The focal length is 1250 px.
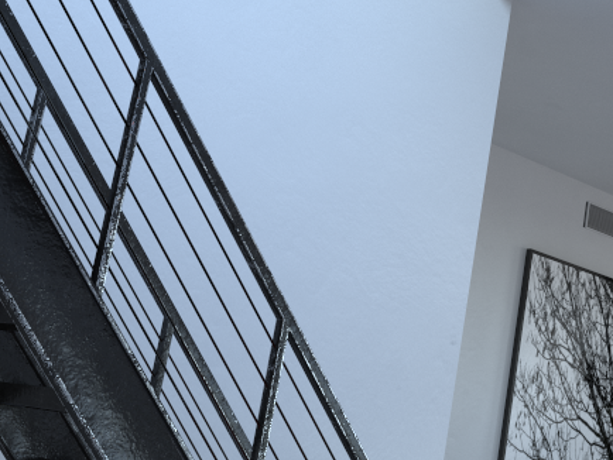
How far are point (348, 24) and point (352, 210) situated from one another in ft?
2.26

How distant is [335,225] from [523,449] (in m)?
3.31

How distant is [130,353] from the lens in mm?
2999

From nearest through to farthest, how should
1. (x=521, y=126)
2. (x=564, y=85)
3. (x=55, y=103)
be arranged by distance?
(x=55, y=103) → (x=564, y=85) → (x=521, y=126)

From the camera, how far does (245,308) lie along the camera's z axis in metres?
4.25

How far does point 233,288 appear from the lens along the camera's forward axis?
4.23 metres

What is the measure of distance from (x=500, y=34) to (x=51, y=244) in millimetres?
2707

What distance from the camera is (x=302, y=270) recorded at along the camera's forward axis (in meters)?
4.41

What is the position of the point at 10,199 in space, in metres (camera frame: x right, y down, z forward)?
(-0.66, -0.07, 2.85)

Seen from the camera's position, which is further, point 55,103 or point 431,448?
point 431,448

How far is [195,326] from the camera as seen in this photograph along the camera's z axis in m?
4.13

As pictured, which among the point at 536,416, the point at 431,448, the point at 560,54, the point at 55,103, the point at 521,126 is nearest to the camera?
the point at 55,103

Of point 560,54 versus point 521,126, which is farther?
point 521,126

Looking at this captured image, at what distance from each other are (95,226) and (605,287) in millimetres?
4694

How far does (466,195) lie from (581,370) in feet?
10.2

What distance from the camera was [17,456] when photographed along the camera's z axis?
135 inches

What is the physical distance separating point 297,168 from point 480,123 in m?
0.95

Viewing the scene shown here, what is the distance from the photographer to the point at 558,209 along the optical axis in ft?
25.1

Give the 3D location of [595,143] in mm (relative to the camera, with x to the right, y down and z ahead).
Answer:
(1625, -487, 6944)

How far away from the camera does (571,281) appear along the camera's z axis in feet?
25.1

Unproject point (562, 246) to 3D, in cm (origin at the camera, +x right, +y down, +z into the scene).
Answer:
(159, 10, 767)

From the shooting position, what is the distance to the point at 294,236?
14.4 feet

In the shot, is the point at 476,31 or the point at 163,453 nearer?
the point at 163,453
